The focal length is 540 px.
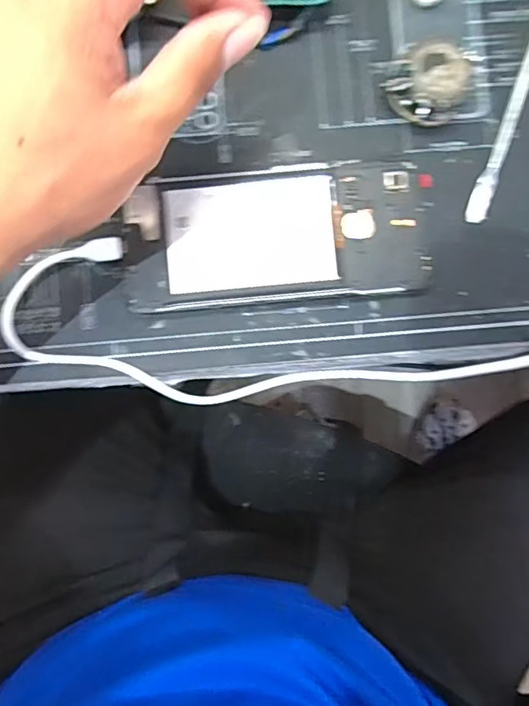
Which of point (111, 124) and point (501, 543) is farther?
point (501, 543)

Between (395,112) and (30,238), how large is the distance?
0.676 ft

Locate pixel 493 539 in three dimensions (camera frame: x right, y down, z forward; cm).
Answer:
(20.2, 16.5, 47.5)

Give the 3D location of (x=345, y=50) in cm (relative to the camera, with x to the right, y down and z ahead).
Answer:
(4.4, -16.6, 29.5)

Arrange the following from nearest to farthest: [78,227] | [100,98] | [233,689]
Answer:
[100,98] → [78,227] → [233,689]

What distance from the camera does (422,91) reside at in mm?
271

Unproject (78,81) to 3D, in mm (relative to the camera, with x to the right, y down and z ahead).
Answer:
(-59, -86, 170)

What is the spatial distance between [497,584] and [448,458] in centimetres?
12.5

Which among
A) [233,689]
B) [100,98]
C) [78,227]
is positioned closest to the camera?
[100,98]

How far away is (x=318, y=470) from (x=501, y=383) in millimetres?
624

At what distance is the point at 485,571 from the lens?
1.509 feet

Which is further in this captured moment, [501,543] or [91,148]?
[501,543]

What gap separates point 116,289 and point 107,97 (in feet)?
0.403

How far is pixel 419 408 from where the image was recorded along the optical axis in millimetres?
1048

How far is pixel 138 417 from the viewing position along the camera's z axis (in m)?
0.517

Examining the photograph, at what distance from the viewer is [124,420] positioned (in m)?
0.502

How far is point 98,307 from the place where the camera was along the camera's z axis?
0.285m

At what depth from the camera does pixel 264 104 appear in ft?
0.960

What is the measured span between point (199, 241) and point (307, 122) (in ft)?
0.290

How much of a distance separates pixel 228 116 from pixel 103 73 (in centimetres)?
12.6

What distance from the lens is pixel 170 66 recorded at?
190 millimetres

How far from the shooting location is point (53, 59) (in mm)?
165

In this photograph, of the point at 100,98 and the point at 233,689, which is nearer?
the point at 100,98
